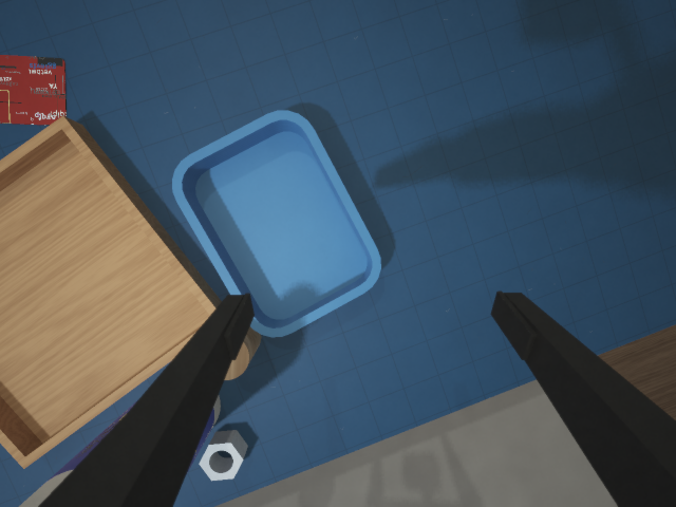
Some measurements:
> Estimate the camera's range to the card at (x=32, y=90). In inches, please.
9.3 inches
> Tell me how far into the scene the tray at (x=278, y=222) sits, measured from the camera. In inches, please.
9.9 inches
> What's the camera's distance to the nut at (x=220, y=463) in inches?
10.1 inches
> More than 21 inches between the camera and the point at (x=142, y=331)? Yes or no?
No
> Could you check if the point at (x=523, y=76) is closer to the camera than 6.8 inches? Yes or no?
No
